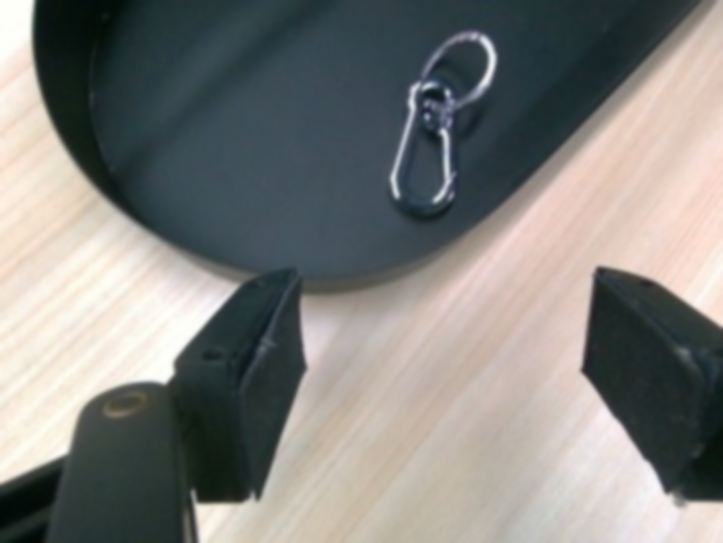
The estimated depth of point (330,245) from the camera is 166 millimetres.
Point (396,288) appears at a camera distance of 163 millimetres.
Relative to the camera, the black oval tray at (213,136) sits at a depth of 171 millimetres.
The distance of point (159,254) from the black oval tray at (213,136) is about 44 millimetres.
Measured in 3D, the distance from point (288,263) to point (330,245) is 15 millimetres.
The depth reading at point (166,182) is 167 millimetres.
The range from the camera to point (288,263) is 164 millimetres.
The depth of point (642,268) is 169 millimetres.
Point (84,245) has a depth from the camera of 160 millimetres.
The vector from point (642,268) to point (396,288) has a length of 90 millimetres.
